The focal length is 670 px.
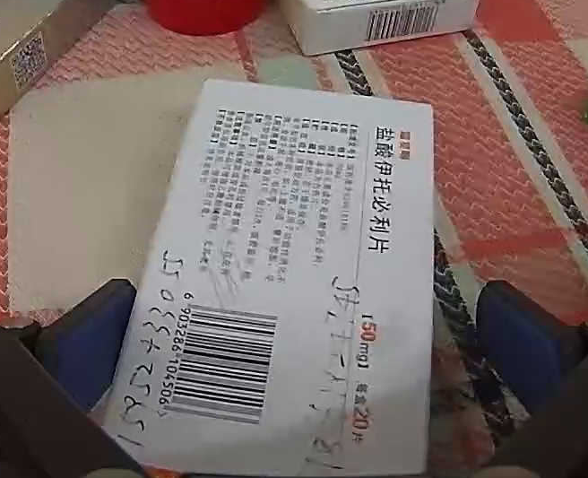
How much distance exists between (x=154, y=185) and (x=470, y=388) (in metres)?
0.102

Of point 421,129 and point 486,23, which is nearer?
point 421,129

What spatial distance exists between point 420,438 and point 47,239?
110 millimetres

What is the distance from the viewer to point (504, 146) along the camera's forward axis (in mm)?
205

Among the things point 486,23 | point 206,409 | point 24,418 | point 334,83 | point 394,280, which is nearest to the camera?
point 24,418

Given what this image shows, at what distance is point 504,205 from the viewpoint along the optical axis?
192mm

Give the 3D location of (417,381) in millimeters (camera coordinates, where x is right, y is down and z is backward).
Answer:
(25, 30, -136)

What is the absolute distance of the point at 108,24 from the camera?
0.722 feet

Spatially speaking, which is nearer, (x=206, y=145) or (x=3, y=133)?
(x=206, y=145)

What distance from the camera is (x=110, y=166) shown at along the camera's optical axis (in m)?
0.189

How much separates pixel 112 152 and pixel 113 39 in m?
0.050

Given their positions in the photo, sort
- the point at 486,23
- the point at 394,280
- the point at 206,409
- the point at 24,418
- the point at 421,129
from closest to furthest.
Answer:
the point at 24,418 < the point at 206,409 < the point at 394,280 < the point at 421,129 < the point at 486,23

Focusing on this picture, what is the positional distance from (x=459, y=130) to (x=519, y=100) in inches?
1.18

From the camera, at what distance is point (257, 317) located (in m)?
0.146

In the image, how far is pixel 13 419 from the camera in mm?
75

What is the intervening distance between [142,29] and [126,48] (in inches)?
0.45

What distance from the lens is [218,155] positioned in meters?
0.169

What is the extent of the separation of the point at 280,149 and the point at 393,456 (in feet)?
0.272

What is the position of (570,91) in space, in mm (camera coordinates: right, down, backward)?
(101, -51, -224)

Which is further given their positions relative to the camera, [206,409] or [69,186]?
[69,186]

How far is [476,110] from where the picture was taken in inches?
8.34

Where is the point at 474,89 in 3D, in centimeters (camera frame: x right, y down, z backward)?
(6.2, -5.0, -21.7)

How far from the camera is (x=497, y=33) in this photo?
236 mm
